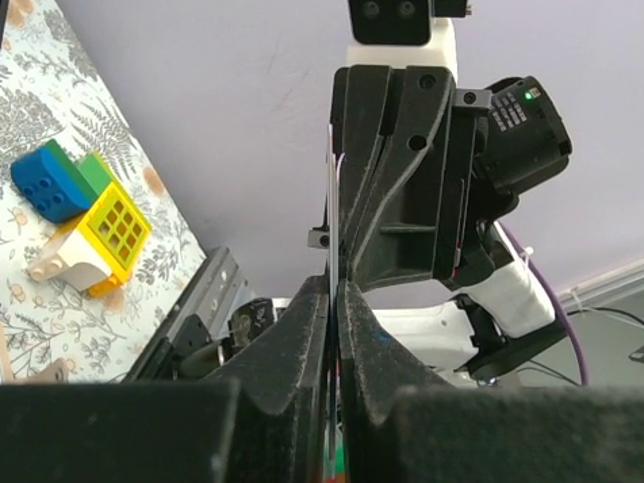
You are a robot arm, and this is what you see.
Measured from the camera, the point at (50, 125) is 52.0 centimetres away.
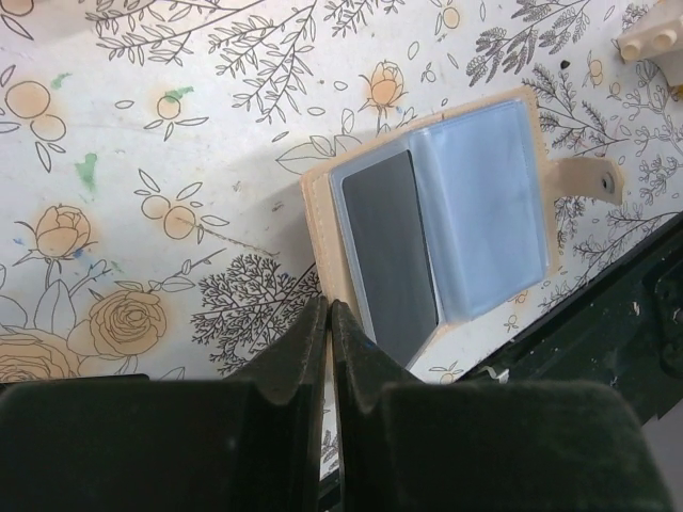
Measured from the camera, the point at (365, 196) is 15.3 centimetres away.
